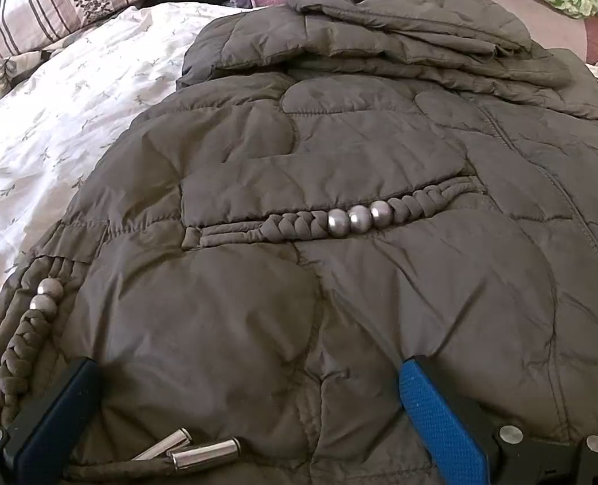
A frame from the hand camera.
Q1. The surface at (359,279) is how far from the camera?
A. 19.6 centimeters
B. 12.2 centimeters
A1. B

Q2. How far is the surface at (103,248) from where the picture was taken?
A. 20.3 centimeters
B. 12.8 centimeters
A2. B

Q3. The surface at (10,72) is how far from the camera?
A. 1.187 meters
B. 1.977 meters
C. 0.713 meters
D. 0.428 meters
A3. D

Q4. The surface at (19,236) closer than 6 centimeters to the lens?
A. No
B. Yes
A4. A

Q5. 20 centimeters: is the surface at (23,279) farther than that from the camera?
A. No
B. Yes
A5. A

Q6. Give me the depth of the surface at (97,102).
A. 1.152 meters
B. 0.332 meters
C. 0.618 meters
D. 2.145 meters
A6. B

